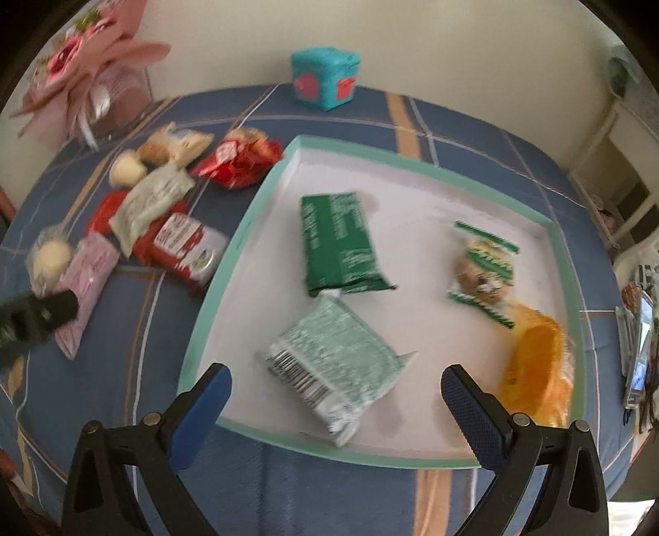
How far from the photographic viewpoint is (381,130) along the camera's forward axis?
0.265 meters

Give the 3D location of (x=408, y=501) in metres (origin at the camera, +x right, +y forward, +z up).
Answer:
(0.048, 0.114, -0.133)

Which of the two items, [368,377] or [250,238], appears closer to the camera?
[368,377]

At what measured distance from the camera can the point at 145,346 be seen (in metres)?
0.142

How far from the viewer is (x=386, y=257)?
18.6 centimetres

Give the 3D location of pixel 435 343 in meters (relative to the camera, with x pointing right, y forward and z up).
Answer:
(0.069, 0.160, -0.036)

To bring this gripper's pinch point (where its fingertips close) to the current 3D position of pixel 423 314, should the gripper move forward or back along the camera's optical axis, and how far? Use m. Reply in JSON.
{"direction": "forward", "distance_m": 0.039}

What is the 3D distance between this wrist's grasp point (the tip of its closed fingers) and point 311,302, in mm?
48

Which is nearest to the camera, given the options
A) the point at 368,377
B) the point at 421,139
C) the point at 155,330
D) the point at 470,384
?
the point at 470,384

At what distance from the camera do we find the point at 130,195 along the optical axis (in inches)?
6.42

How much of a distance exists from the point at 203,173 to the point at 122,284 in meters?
0.116

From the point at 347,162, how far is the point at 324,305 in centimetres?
15.2

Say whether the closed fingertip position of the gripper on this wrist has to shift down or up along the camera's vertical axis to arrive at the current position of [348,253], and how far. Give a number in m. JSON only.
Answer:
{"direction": "up", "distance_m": 0.059}

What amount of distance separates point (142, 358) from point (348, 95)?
400mm

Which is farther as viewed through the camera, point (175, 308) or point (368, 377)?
point (175, 308)

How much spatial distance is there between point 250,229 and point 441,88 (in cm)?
43.9

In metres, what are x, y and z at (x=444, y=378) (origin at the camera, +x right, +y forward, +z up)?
(0.048, 0.099, -0.039)

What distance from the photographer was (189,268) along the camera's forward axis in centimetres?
14.4

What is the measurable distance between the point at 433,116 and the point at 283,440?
448mm

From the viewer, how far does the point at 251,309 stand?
160 mm

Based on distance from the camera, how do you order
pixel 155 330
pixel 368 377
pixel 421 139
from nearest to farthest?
pixel 368 377, pixel 155 330, pixel 421 139

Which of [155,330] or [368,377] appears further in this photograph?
[155,330]

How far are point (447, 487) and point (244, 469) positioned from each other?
131 millimetres

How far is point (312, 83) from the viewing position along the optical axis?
0.255m

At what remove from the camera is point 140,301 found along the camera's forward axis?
0.156 metres

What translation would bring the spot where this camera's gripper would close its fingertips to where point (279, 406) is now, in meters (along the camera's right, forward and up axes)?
(-0.033, 0.007, -0.032)

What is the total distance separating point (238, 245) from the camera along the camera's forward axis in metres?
0.153
